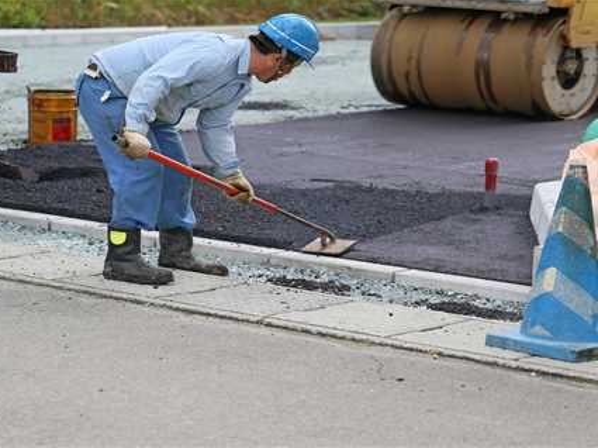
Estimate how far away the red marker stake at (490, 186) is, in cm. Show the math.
Edges: (492, 157), (490, 208)
Real size ≈ 28.8 cm
Apparent size = √((492 - 490)² + (208 - 157)²) = 51 px
Focal length ≈ 3080 px
Distance = focal length × real size / apparent size = 3080 × 28.8 / 51 = 1739.3 cm
